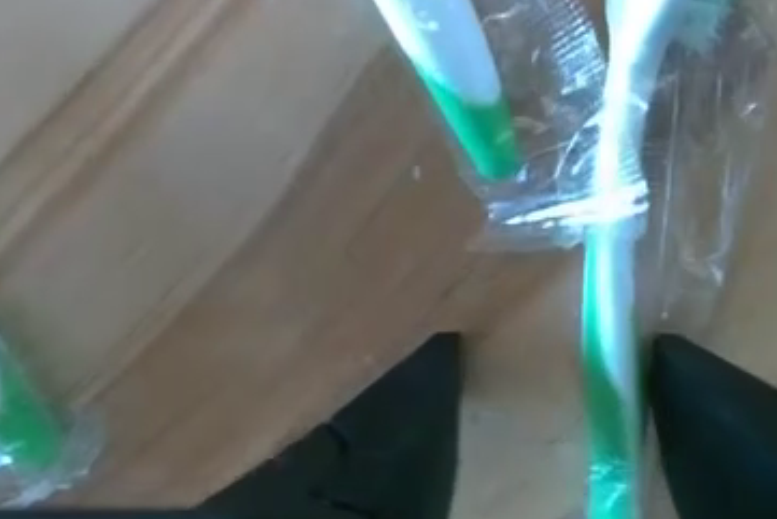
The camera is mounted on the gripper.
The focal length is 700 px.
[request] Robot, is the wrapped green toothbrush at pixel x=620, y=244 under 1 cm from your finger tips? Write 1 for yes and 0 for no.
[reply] 0
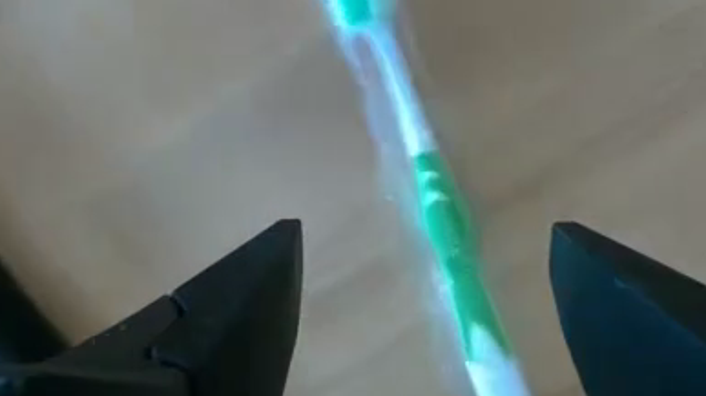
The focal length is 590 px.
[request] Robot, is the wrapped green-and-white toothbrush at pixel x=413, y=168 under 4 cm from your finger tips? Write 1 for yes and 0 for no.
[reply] 0
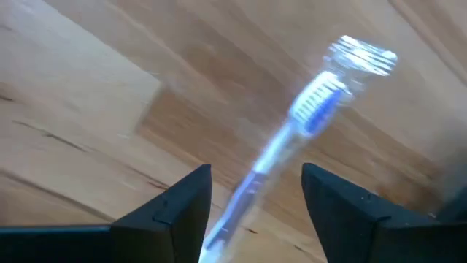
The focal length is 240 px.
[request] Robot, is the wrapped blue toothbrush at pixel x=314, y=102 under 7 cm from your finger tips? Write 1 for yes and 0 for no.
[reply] 1
